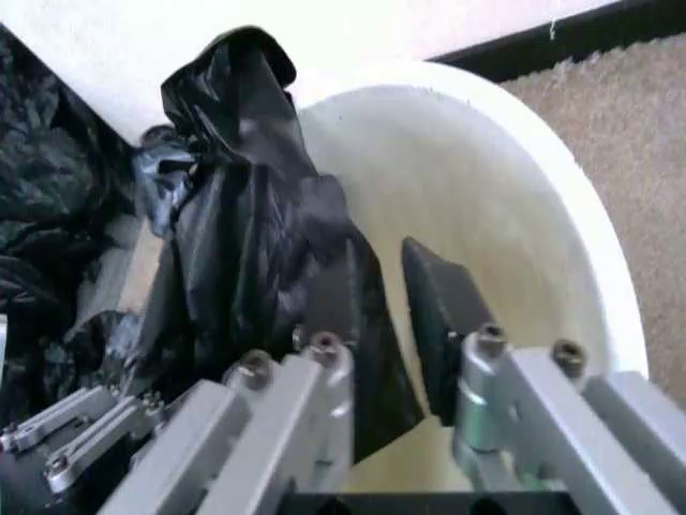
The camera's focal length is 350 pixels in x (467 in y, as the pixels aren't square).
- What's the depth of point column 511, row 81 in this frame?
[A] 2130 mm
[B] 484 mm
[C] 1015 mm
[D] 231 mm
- [B] 484 mm
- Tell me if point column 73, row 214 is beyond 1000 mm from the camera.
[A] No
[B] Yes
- [A] No
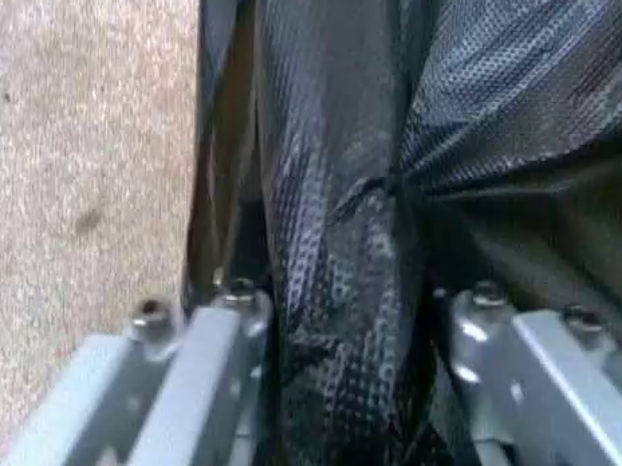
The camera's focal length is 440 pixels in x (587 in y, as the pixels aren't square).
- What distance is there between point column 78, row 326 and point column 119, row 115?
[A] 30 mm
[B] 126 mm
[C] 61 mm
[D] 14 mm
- [B] 126 mm
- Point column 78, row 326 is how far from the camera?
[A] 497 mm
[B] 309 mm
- [B] 309 mm
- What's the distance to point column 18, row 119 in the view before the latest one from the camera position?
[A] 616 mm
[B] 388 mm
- [A] 616 mm
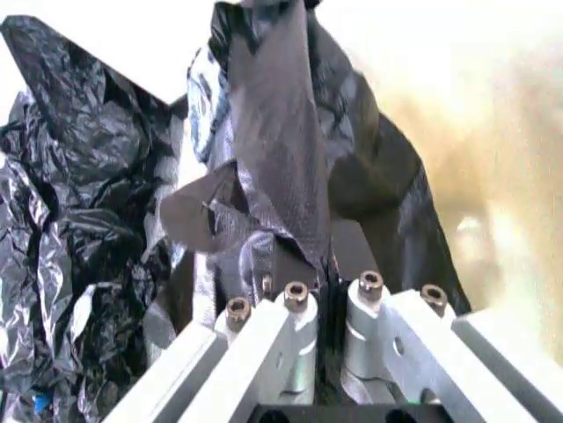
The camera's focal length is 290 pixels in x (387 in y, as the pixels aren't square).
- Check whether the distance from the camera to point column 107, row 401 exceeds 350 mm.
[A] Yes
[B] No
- [A] Yes
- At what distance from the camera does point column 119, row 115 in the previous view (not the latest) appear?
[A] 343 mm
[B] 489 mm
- [A] 343 mm
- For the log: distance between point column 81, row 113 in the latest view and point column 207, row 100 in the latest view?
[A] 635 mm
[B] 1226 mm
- [A] 635 mm
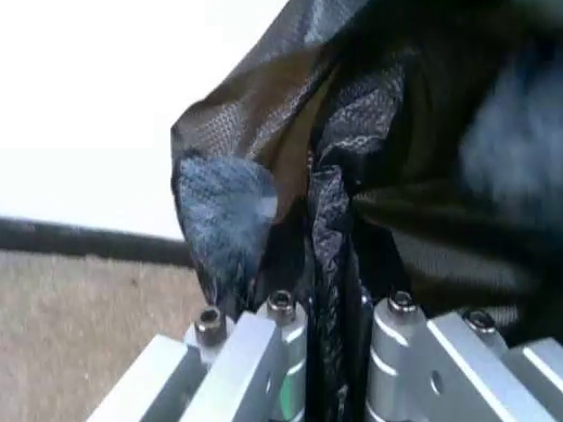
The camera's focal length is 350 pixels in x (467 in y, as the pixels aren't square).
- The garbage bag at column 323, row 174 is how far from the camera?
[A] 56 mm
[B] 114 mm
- [B] 114 mm
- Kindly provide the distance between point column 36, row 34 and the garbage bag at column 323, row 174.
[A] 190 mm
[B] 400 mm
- [B] 400 mm
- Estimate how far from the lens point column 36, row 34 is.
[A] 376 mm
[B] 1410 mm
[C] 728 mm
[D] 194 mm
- [A] 376 mm
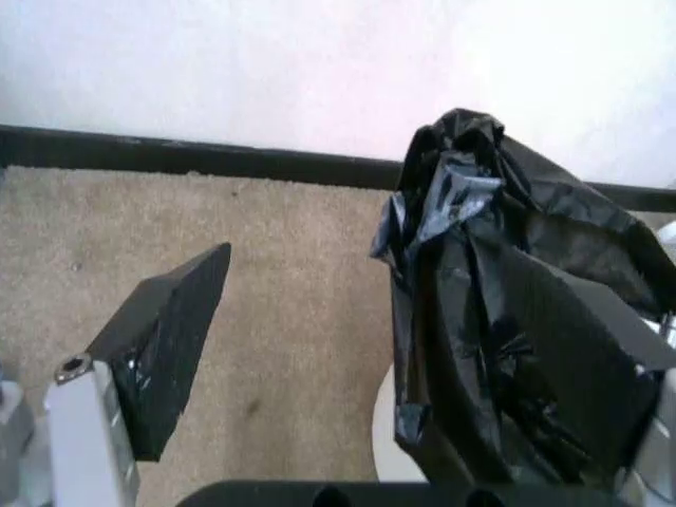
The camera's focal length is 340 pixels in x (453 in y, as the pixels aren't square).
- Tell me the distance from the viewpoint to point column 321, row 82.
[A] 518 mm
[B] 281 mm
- [A] 518 mm
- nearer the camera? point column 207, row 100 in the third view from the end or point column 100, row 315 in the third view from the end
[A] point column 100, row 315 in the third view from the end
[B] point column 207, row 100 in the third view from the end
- [B] point column 207, row 100 in the third view from the end
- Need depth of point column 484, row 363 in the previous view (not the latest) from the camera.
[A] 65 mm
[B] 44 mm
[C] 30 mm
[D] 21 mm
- [A] 65 mm
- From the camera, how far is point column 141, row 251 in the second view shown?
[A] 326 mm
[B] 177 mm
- [A] 326 mm
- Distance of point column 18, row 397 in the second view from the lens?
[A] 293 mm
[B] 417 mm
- [A] 293 mm
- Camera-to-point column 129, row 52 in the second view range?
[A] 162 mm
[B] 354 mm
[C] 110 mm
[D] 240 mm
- [B] 354 mm
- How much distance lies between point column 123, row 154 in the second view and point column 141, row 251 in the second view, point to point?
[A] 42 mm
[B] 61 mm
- [B] 61 mm
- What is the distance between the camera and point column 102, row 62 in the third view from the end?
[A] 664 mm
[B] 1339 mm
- [A] 664 mm
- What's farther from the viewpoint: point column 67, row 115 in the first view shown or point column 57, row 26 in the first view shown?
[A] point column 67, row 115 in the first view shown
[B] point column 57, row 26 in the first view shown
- [A] point column 67, row 115 in the first view shown
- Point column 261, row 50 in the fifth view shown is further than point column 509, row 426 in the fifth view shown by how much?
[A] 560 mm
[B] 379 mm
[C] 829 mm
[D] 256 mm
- [D] 256 mm
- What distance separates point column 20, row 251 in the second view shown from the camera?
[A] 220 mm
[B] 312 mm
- [B] 312 mm
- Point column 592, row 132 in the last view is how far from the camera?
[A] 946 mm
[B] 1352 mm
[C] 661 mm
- [C] 661 mm
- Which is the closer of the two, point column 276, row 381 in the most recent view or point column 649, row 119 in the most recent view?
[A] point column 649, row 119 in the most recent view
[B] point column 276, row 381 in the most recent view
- [B] point column 276, row 381 in the most recent view
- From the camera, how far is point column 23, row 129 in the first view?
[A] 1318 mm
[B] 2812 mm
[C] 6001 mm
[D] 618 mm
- [D] 618 mm
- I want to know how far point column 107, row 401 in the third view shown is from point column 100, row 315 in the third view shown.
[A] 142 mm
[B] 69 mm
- [A] 142 mm
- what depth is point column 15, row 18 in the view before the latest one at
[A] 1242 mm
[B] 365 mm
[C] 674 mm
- [B] 365 mm
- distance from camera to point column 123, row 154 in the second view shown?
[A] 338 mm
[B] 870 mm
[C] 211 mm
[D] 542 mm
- [A] 338 mm
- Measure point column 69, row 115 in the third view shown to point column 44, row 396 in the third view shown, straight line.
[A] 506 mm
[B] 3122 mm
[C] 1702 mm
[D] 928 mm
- [A] 506 mm
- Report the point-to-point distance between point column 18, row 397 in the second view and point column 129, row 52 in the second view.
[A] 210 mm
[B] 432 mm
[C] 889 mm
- [A] 210 mm
